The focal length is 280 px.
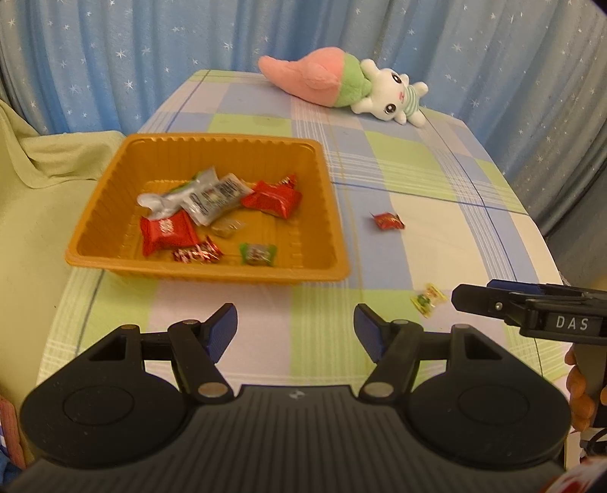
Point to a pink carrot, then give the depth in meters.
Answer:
[342,85], 0.499 meters

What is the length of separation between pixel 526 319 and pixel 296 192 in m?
0.293

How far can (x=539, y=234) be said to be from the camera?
17.74 inches

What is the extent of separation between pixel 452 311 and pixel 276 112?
1.558 ft

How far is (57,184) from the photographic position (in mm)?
750

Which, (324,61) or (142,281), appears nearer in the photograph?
(142,281)

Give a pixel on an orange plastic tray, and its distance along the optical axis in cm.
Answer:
[213, 276], 22.7 cm

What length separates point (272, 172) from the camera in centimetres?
38.6

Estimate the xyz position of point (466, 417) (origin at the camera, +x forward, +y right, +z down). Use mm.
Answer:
(44, 37, 39)

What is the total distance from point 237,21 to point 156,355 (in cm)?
80.8

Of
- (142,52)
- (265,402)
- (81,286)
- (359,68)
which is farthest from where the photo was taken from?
(142,52)

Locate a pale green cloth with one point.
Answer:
(46, 159)

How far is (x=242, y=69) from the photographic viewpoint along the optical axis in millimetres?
703

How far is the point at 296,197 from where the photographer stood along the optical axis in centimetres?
36.0

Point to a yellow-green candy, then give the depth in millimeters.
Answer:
(428,300), 309 millimeters

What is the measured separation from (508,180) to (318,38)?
1.116 meters

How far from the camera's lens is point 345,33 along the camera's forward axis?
22.92 inches

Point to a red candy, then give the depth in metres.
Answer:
[387, 221], 0.367 metres

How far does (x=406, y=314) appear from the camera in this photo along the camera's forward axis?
30.5 centimetres

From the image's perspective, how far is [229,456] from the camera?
1.57 inches

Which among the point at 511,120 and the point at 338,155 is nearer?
the point at 338,155

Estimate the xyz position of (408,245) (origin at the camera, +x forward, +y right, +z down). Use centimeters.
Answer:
(37.1, 15.5, 0.7)
